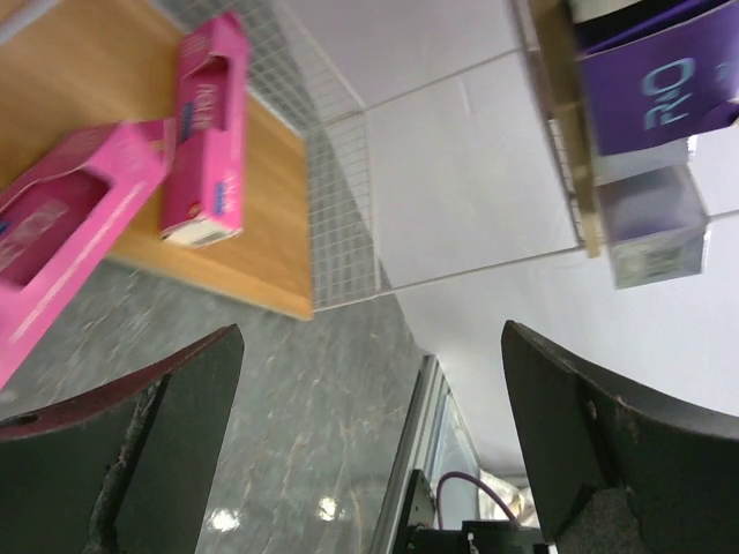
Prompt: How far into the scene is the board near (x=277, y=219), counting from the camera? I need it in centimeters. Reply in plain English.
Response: Roughly 39 cm.

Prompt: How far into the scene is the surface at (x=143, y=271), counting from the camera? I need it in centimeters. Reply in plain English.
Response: Roughly 27 cm.

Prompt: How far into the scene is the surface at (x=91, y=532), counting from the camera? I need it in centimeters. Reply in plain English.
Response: Roughly 7 cm.

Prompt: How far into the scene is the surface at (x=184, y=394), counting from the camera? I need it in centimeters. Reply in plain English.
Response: Roughly 10 cm.

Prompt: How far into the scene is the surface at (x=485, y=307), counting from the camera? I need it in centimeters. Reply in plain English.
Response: Roughly 66 cm.

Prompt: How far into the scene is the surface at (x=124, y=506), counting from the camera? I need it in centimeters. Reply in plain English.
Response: Roughly 8 cm.

